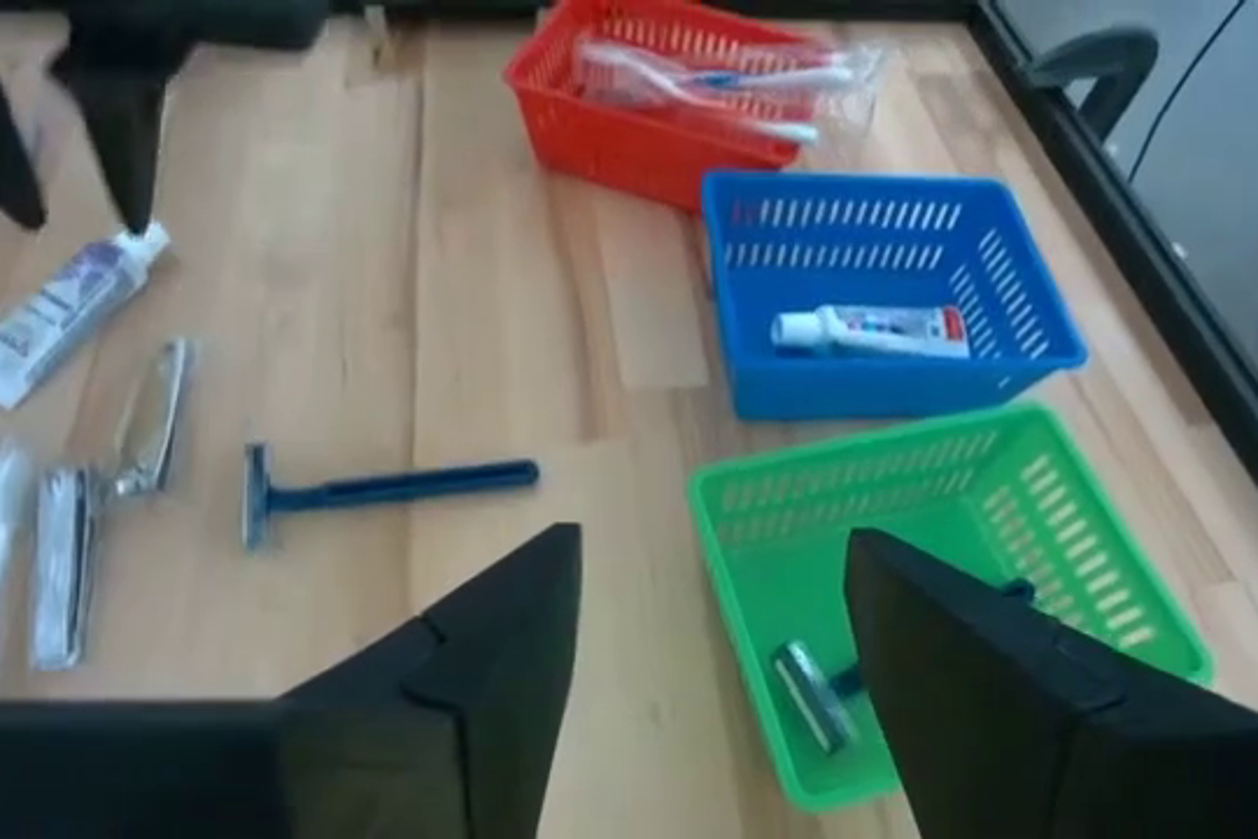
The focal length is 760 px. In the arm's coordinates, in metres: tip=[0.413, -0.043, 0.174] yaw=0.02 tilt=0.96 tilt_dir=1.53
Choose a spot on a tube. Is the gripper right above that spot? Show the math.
Tube: at (863, 329)
Where the gripper would land: (641, 776)
Gap right in the picture ≈ 0.101 m
Gap up in the picture ≈ 0.191 m
Picture right, in the arm's axes = (cos(yaw), sin(yaw)) = (cos(0.02), sin(0.02)) = (1.000, 0.020)
Picture up, in the arm's axes = (-sin(yaw), cos(yaw)) = (-0.020, 1.000)
Move = gap right * picture right + gap up * picture up = 0.101 * (1.000, 0.020) + 0.191 * (-0.020, 1.000) = (0.097, 0.193) m
New position = tip + move = (0.413, -0.043) + (0.097, 0.193) = (0.510, 0.150) m
Distance to move = sqrt(0.097^2 + 0.193^2) = 0.216 m
Lined up (within 0.02 m)? 0.216 >= 0.02, so no
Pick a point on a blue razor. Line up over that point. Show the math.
Blue razor: at (385, 490)
Where the gripper would land: (641, 776)
Gap right in the picture ≈ -0.105 m
Gap up in the picture ≈ 0.102 m
Picture right, in the arm's axes = (cos(yaw), sin(yaw)) = (cos(0.02), sin(0.02)) = (1.000, 0.020)
Picture up, in the arm's axes = (-sin(yaw), cos(yaw)) = (-0.020, 1.000)
Move = gap right * picture right + gap up * picture up = -0.105 * (1.000, 0.020) + 0.102 * (-0.020, 1.000) = (-0.107, 0.100) m
New position = tip + move = (0.413, -0.043) + (-0.107, 0.100) = (0.306, 0.057) m
Distance to move = sqrt((-0.107)^2 + 0.100^2) = 0.146 m
Lined up before moving (within 0.02 m)? 0.146 >= 0.02, so no
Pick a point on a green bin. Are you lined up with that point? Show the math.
Green bin: at (898, 443)
Where the gripper would land: (641, 776)
Gap right in the picture ≈ 0.091 m
Gap up in the picture ≈ 0.107 m
Picture right, in the arm's axes = (cos(yaw), sin(yaw)) = (cos(0.02), sin(0.02)) = (1.000, 0.020)
Picture up, in the arm's axes = (-sin(yaw), cos(yaw)) = (-0.020, 1.000)
Move = gap right * picture right + gap up * picture up = 0.091 * (1.000, 0.020) + 0.107 * (-0.020, 1.000) = (0.089, 0.109) m
New position = tip + move = (0.413, -0.043) + (0.089, 0.109) = (0.502, 0.066) m
Distance to move = sqrt(0.089^2 + 0.109^2) = 0.141 m
Lined up (within 0.02 m)? 0.141 >= 0.02, so no
